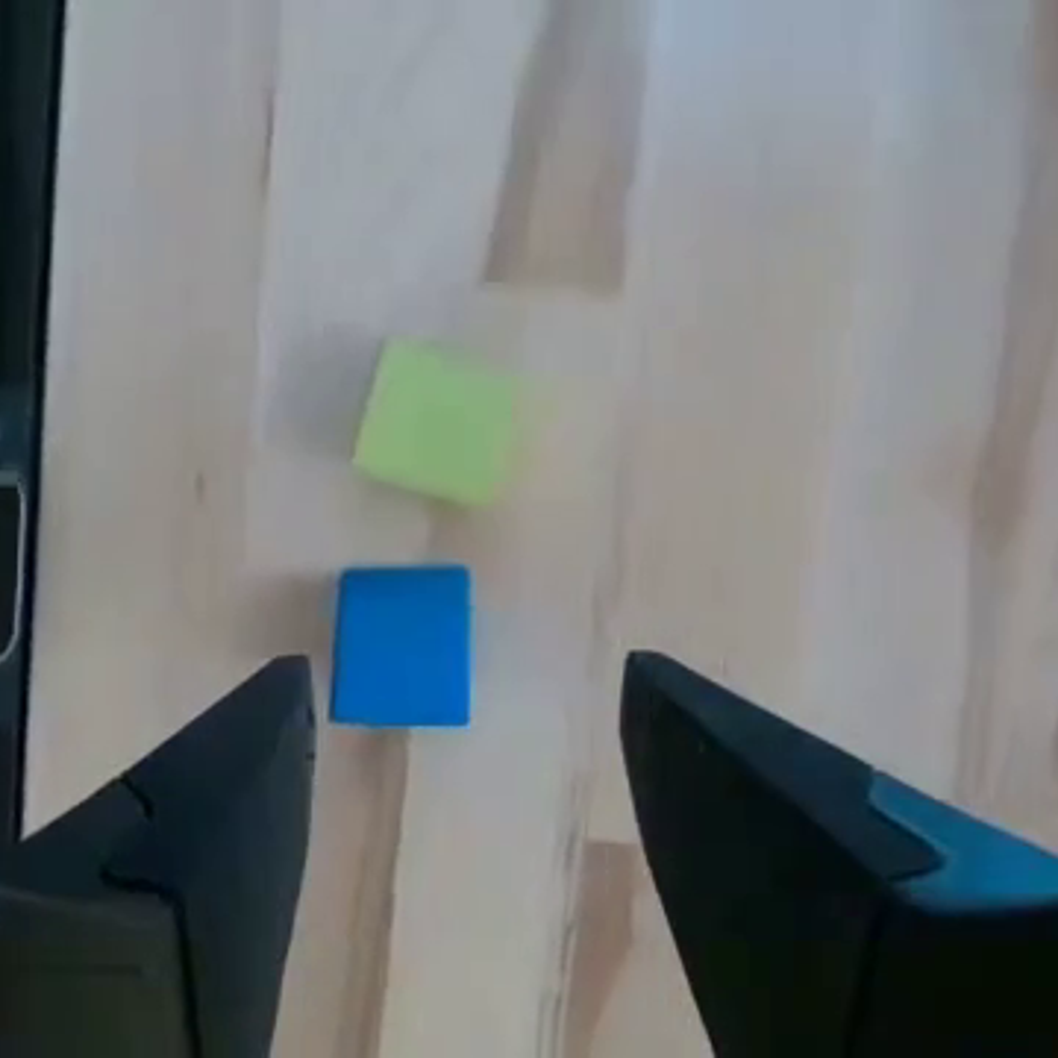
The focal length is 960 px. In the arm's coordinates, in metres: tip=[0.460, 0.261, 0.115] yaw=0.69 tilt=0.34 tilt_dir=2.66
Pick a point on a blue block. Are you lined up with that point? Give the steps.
Blue block: at (407, 603)
Where the gripper would land: (505, 586)
Gap right in the picture ~ -0.021 m
Gap up in the picture ~ -0.002 m
Picture right, in the arm's axes = (cos(yaw), sin(yaw)) = (cos(0.69), sin(0.69)) = (0.771, 0.637)
Picture up, in the arm's axes = (-sin(yaw), cos(yaw)) = (-0.637, 0.771)
Move = gap right * picture right + gap up * picture up = -0.021 * (0.771, 0.637) + (-0.002) * (-0.637, 0.771) = (-0.015, -0.015) m
Target = tip + move = (0.460, 0.261) + (-0.015, -0.015) = (0.445, 0.246) m
Distance to move = sqrt((-0.015)**2 + (-0.015)**2) = 0.021 m
Lined up (within 0.02 m)? 0.021 >= 0.02, so no
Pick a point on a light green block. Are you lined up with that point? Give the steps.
Light green block: at (439, 427)
Where the gripper would land: (505, 586)
Gap right in the picture ~ -0.015 m
Gap up in the picture ~ 0.037 m
Picture right, in the arm's axes = (cos(yaw), sin(yaw)) = (cos(0.69), sin(0.69)) = (0.771, 0.637)
Picture up, in the arm's axes = (-sin(yaw), cos(yaw)) = (-0.637, 0.771)
Move = gap right * picture right + gap up * picture up = -0.015 * (0.771, 0.637) + 0.037 * (-0.637, 0.771) = (-0.035, 0.019) m
Target = tip + move = (0.460, 0.261) + (-0.035, 0.019) = (0.425, 0.280) m
Distance to move = sqrt((-0.035)**2 + 0.019**2) = 0.040 m
Lined up (within 0.02 m)? 0.040 >= 0.02, so no
